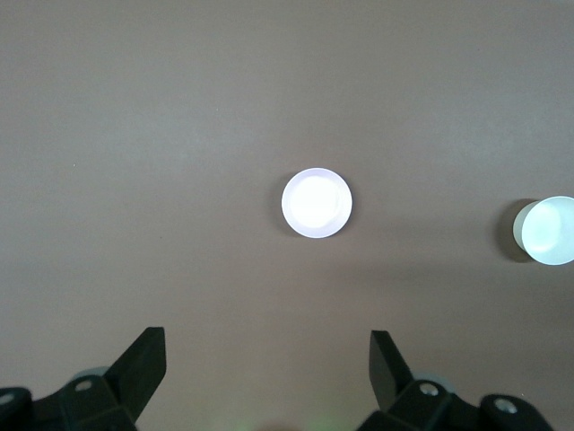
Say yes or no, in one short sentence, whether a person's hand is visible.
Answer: No, there is no person's hand in view.
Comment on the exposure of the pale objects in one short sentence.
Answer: The pale objects are so bright that their insides look washed out.
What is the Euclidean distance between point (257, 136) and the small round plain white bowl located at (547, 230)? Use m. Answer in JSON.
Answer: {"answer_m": 0.536}
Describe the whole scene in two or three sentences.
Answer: A plain greyish-beige surface holds a round white object near the middle and a pale blue-tinted, cup-like object at the right edge. Two black gripper fingers reach in from the bottom of the view. The rest of the surface is mostly empty.
